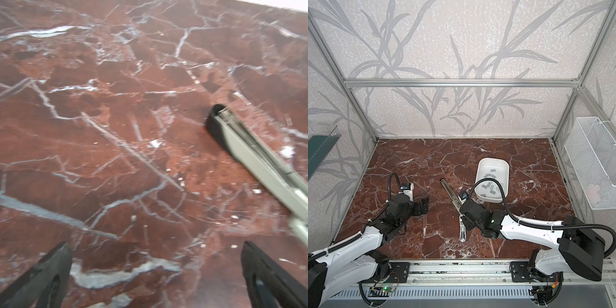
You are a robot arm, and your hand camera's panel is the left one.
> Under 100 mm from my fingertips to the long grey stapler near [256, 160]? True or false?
false
